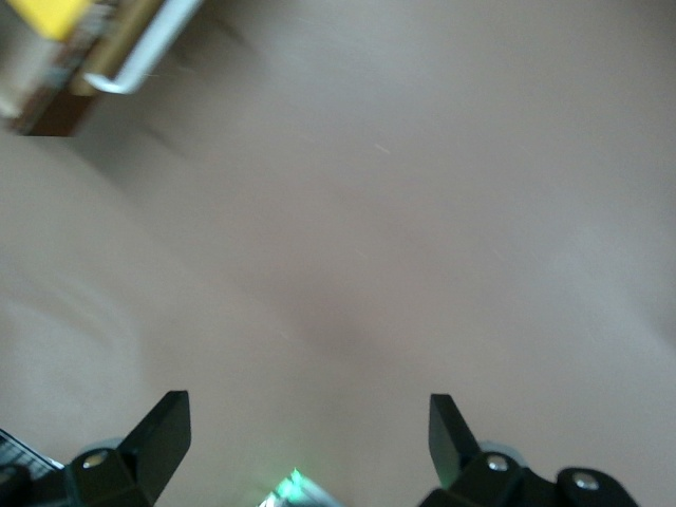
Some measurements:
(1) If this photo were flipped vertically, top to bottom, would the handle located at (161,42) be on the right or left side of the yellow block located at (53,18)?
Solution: Right.
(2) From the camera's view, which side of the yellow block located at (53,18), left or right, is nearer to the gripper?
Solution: Right.
